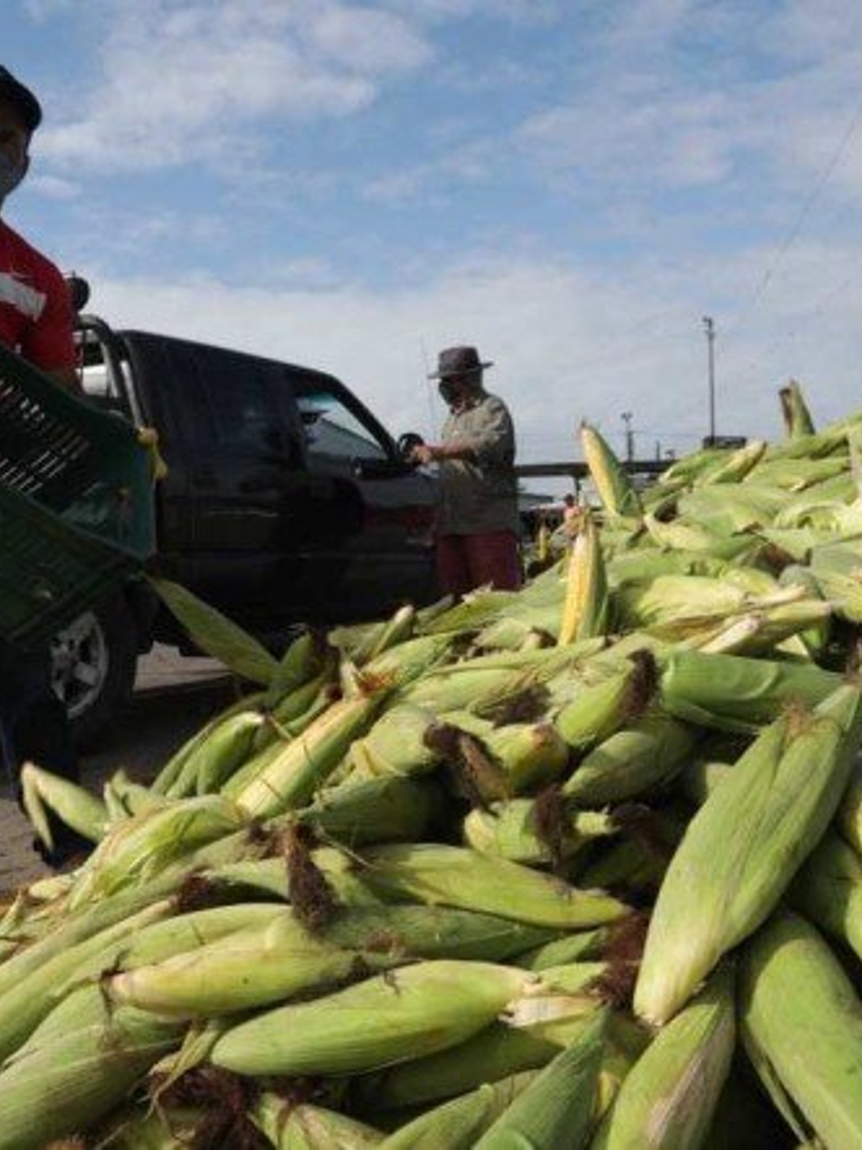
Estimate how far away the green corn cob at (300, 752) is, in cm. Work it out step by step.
Edges: (249, 818), (373, 694)
True size ≈ 34.6 cm
Size in pixels = √((373 - 249)² + (818 - 694)²) = 175 px
Focal length ≈ 1280 px
Depth = focal length × true size / size in pixels = 1280 × 34.6 / 175 = 253.1 cm
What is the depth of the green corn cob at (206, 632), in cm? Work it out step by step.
Edges: (147, 581), (280, 676)
True size ≈ 44.0 cm
Size in pixels = √((280 - 147)² + (676 - 581)²) = 163 px
Depth = focal length × true size / size in pixels = 1280 × 44.0 / 163 = 345.5 cm
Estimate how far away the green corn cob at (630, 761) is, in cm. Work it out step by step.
Edges: (565, 797), (697, 732)
True size ≈ 24.0 cm
Size in pixels = √((697 - 565)² + (797 - 732)²) = 147 px
Depth = focal length × true size / size in pixels = 1280 × 24.0 / 147 = 209.0 cm
